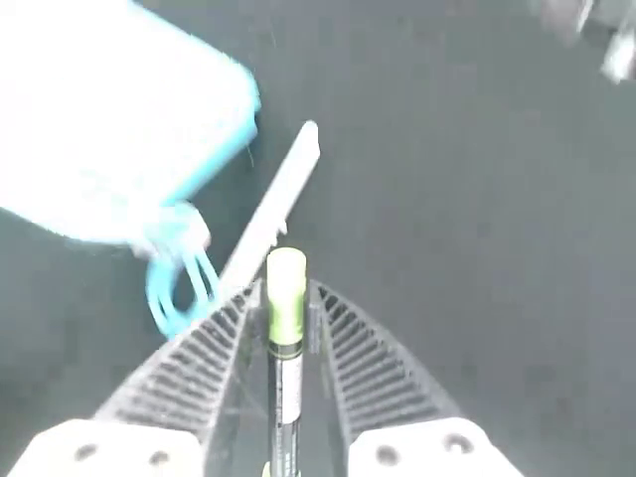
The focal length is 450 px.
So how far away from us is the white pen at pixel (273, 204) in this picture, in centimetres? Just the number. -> 32.8
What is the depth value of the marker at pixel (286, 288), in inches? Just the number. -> 5.0
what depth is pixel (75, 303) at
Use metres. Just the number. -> 0.291
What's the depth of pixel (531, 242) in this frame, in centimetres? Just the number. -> 35.2
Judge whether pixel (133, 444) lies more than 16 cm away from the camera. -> no
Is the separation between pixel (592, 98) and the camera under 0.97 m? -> yes
